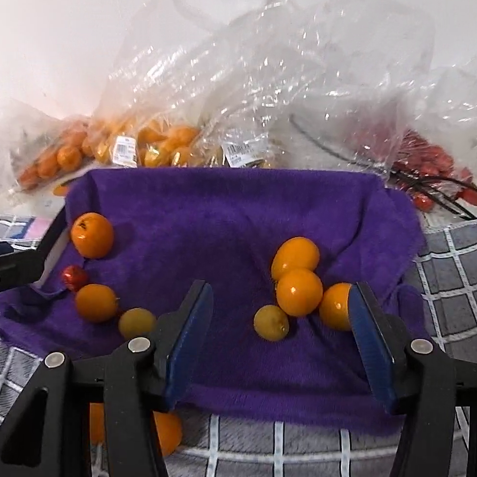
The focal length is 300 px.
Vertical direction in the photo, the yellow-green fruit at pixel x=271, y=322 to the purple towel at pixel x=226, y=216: up.
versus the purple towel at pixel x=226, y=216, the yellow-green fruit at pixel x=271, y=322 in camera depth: closer
